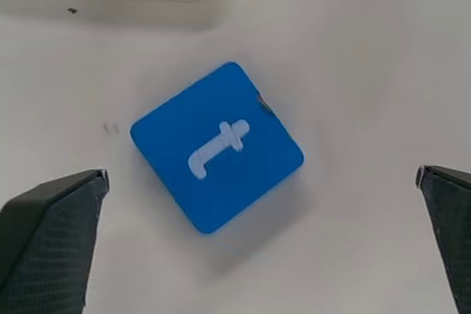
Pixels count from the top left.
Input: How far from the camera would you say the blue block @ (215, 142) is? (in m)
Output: 0.117m
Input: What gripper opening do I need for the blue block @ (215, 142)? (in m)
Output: 0.033m
